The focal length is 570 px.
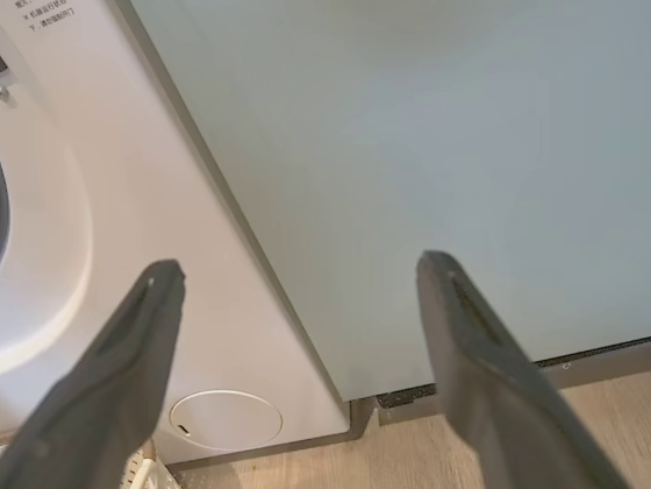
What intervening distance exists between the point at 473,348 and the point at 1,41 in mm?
352

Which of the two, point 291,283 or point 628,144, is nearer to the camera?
point 628,144

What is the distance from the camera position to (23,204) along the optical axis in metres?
0.41

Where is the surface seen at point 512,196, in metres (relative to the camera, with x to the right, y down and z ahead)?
(0.131, -0.033, 0.398)

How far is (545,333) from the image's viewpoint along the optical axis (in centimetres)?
49.7

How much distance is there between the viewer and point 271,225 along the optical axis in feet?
1.33

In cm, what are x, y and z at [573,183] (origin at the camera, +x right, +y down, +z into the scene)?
(17.2, -4.2, 39.2)

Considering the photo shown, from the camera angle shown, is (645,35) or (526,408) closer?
(526,408)

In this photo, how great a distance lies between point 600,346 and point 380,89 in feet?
1.07

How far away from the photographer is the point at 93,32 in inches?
12.11

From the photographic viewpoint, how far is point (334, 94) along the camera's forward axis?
341 mm

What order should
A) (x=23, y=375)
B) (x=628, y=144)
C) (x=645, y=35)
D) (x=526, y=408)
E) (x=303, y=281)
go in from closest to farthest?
1. (x=526, y=408)
2. (x=645, y=35)
3. (x=628, y=144)
4. (x=303, y=281)
5. (x=23, y=375)

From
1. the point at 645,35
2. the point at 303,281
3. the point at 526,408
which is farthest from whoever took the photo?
the point at 303,281

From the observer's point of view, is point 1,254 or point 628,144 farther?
point 1,254

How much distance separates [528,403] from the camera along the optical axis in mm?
76

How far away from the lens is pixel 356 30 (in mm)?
314

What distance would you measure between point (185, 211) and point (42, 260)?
0.14 m

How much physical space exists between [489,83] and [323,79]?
10.1 cm

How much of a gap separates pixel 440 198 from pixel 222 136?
0.15 meters

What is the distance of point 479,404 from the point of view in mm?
82

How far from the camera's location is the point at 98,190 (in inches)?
14.99

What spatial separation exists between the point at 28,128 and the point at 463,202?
0.30 metres

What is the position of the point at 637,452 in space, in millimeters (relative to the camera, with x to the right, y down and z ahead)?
(281, 186, 525)
